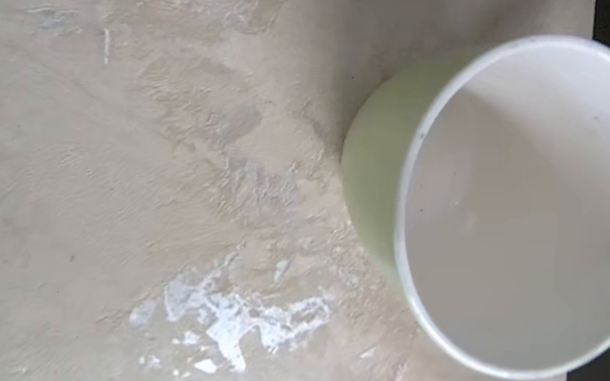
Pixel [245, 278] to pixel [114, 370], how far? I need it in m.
They're about 0.057 meters apart.

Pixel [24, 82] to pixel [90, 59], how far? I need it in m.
They're about 0.023 meters apart.

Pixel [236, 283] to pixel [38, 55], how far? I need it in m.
They're about 0.107 meters apart.

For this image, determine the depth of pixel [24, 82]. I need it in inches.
The depth is 7.9 inches.

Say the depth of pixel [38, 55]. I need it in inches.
Approximately 7.9 inches.

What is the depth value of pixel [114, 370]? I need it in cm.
Maybe 22.3 centimeters.

